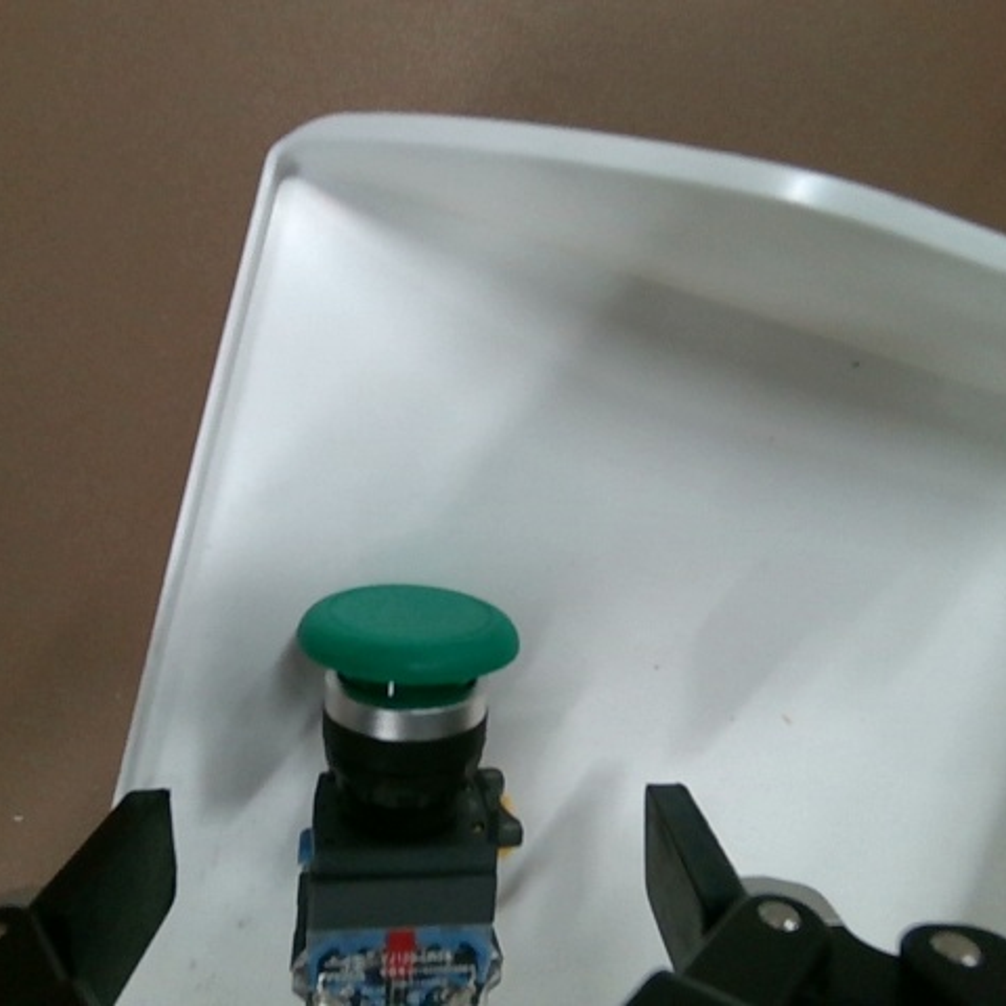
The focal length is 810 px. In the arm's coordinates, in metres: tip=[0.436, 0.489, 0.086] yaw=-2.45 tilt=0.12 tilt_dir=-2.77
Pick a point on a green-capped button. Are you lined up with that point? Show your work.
Green-capped button: at (407, 780)
Where the gripper would land: (408, 801)
Offset right in the image ≈ -0.002 m
Offset up in the image ≈ 0.018 m
Image right, in the arm's axes = (cos(yaw), sin(yaw)) = (cos(-2.45), sin(-2.45)) = (-0.770, -0.638)
Image up, in the arm's axes = (-sin(yaw), cos(yaw)) = (0.638, -0.770)
Move = offset right × image right + offset up × image up = -0.002 × (-0.770, -0.638) + 0.018 × (0.638, -0.770) = (0.013, -0.013) m
New position = tip + move = (0.436, 0.489) + (0.013, -0.013) = (0.449, 0.476) m
Length of the move = √(0.013² + (-0.013)²) = 0.018 m
Lined up (within 0.02 m)? 0.018 < 0.02, so yes
